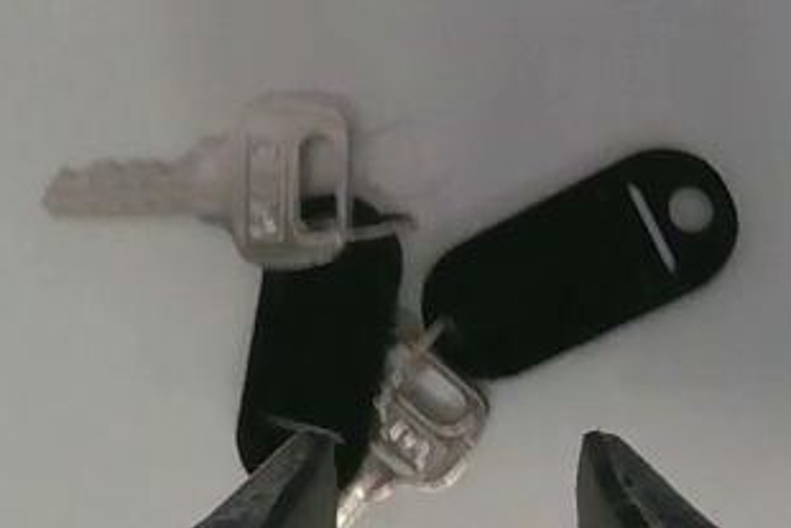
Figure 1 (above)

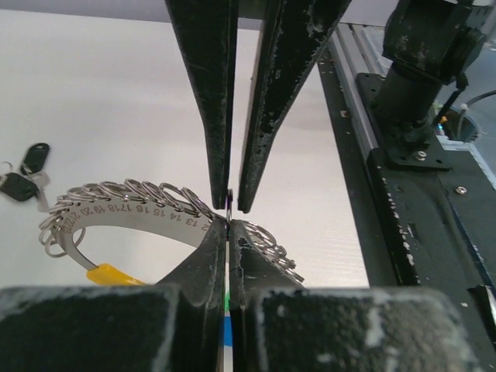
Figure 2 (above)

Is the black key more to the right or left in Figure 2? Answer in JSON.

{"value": "left"}

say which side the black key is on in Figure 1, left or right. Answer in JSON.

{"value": "right"}

